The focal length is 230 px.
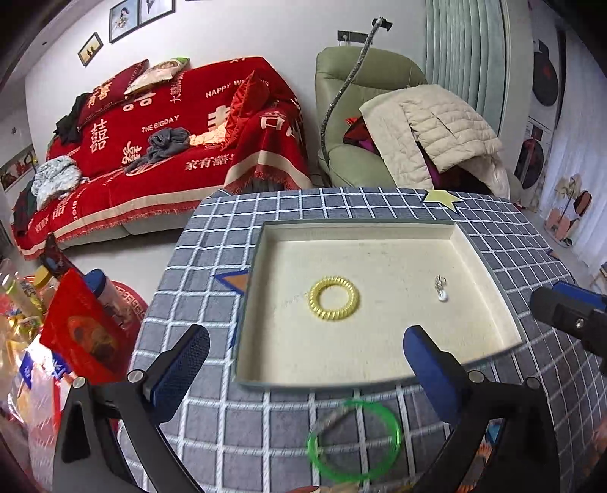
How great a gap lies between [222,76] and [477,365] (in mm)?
1690

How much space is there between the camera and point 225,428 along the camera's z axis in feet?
0.503

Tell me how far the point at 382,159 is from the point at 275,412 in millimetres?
765

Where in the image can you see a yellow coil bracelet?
(334, 299)

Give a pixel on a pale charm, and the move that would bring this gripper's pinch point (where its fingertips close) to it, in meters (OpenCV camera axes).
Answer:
(441, 289), offset (0.163, 0.001, 0.117)

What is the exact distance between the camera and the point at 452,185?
24.34 inches

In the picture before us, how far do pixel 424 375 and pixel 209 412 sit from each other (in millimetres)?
181

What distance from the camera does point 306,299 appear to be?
0.252 meters

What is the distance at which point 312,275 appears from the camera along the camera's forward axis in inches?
10.92

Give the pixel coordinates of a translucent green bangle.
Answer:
(355, 442)

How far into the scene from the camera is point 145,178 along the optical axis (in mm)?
882

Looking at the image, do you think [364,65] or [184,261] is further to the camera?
[364,65]

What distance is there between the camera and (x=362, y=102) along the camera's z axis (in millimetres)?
978

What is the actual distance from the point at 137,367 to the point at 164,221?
1038 millimetres

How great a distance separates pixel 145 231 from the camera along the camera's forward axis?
1056mm

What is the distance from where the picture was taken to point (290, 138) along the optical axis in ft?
2.588

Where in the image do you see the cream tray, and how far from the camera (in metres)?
[379, 364], 0.194 metres

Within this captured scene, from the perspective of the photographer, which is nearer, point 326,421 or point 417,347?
point 417,347

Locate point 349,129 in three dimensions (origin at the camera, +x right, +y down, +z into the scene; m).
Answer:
(0.191, -0.574, 0.912)

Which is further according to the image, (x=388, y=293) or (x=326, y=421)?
(x=388, y=293)

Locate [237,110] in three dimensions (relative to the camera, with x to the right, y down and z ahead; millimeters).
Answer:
(-311, -674, 868)
